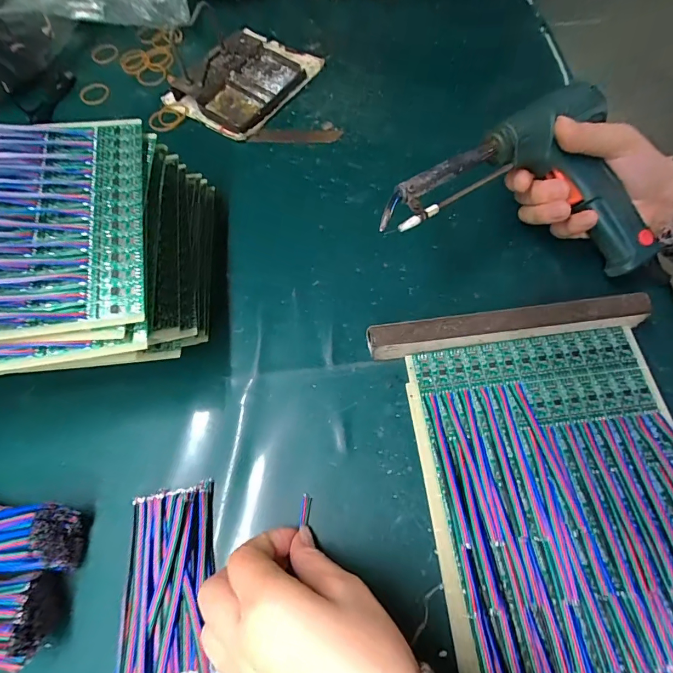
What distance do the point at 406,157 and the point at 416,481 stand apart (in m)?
0.304

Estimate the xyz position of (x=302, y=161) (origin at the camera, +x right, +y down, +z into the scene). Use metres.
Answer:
(-0.035, -0.180, 0.409)

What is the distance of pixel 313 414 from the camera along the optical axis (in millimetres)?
293

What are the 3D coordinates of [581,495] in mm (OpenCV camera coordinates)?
(154, 100, 251)

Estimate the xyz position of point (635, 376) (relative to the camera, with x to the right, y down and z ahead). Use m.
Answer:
(0.210, 0.028, 0.280)

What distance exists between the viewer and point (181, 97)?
0.442 meters

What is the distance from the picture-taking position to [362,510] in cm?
26.5

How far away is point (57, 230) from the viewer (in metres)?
0.250

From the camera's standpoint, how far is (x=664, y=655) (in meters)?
0.208

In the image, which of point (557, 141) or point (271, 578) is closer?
point (271, 578)

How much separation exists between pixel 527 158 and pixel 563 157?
0.023 meters

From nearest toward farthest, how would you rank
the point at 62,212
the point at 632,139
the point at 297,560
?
the point at 297,560 < the point at 62,212 < the point at 632,139

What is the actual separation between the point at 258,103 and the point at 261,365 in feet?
0.983

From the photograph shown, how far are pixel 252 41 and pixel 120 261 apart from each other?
36.4 centimetres

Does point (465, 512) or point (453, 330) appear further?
point (453, 330)

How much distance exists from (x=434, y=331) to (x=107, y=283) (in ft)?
0.706

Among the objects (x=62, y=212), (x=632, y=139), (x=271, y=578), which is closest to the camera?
(x=271, y=578)

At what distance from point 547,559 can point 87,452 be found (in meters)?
0.315

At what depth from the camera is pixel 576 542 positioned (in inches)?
9.43

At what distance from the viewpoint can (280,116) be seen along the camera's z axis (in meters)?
0.431

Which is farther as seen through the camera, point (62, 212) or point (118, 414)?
point (118, 414)

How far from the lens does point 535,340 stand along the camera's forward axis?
29.4 centimetres

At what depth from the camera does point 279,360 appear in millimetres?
314
